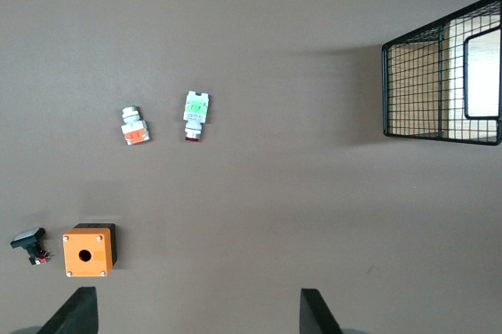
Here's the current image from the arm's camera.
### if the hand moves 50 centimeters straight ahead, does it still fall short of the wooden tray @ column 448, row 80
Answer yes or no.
No

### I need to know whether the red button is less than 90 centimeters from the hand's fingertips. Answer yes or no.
Yes

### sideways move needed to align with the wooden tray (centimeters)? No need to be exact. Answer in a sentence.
The left/right displacement of the wooden tray relative to the tool tip is 30 centimeters right.

